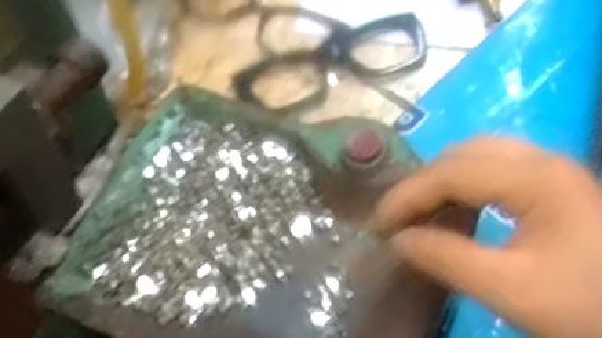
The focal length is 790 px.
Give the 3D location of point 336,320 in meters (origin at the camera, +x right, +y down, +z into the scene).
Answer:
(0.018, 0.077, 0.404)

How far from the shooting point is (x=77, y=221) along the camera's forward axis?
0.433m

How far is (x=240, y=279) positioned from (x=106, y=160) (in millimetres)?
105

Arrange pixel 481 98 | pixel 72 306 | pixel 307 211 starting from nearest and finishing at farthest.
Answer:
pixel 72 306
pixel 307 211
pixel 481 98

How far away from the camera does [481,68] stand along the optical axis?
560 mm

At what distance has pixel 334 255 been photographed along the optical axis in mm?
430

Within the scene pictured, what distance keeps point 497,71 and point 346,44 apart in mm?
134

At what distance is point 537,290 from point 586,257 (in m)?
0.023

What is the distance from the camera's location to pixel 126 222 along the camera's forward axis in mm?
442

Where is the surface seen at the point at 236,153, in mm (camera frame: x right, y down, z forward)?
(-37, -9, 462)

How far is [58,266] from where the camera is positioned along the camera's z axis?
0.422m

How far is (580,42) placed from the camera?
1.995 ft

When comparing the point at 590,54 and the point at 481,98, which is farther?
the point at 590,54

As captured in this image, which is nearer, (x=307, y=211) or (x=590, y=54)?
(x=307, y=211)

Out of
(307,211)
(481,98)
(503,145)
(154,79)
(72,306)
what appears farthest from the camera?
(154,79)

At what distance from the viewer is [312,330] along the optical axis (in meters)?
0.403

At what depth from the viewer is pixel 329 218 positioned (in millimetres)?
442

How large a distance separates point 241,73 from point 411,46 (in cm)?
13.9

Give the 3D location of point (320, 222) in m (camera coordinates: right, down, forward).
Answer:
(0.011, 0.030, 0.442)

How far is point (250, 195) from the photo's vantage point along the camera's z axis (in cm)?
44.7

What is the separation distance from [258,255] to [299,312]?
1.57 inches

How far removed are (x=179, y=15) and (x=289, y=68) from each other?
10.8cm

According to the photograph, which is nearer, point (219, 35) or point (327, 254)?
point (327, 254)
